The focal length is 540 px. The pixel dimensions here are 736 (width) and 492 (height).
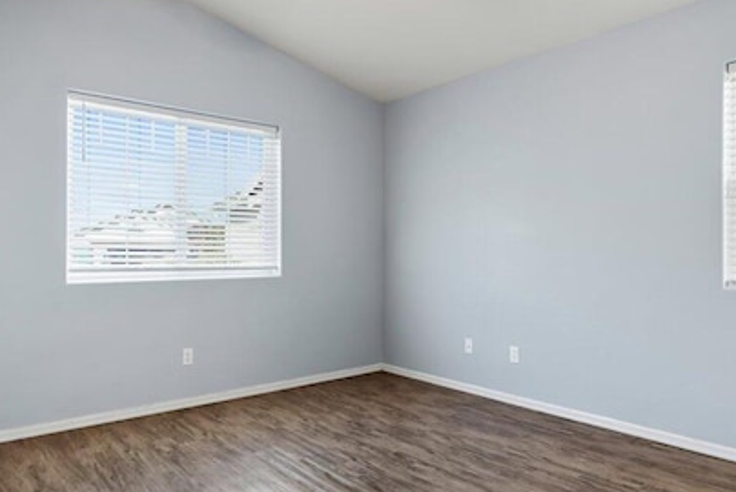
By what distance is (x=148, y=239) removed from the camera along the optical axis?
162 inches

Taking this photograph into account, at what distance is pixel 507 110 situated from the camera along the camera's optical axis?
4.43 metres

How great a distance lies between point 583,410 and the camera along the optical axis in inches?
153

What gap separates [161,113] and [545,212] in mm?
3042

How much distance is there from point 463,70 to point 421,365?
2688 millimetres

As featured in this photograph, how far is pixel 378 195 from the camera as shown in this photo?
552cm

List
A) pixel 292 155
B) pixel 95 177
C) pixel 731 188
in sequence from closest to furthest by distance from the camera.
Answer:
pixel 731 188, pixel 95 177, pixel 292 155

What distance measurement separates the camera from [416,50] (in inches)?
173

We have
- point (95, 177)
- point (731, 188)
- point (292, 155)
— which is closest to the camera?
point (731, 188)

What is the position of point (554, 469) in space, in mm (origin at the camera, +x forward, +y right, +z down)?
(3027, 1043, 1248)

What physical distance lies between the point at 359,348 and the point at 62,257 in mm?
2773

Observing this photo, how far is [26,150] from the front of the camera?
3.55 meters

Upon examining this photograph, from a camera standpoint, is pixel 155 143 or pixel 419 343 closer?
pixel 155 143

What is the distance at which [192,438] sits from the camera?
3.51 m

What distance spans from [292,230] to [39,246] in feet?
6.52

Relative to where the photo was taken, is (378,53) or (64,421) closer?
(64,421)

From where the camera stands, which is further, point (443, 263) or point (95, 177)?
point (443, 263)

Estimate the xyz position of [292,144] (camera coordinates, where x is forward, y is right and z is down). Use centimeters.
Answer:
(488, -68, -91)

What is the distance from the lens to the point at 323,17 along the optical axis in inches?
161

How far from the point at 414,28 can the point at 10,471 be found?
3.87 metres

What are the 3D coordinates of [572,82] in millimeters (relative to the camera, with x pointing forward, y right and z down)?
(3994, 1489, -1184)

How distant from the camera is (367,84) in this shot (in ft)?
17.0

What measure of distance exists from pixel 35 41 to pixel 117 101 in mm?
607
